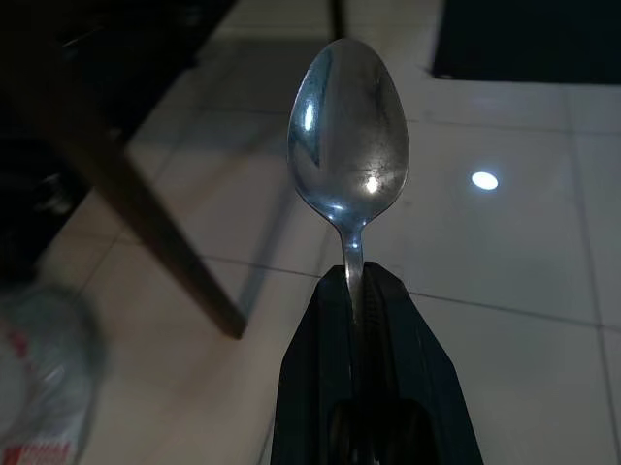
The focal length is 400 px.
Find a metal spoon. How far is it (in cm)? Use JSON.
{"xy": [349, 145], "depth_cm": 12.2}
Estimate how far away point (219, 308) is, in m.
0.700
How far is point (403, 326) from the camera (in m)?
0.077
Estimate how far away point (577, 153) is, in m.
0.980
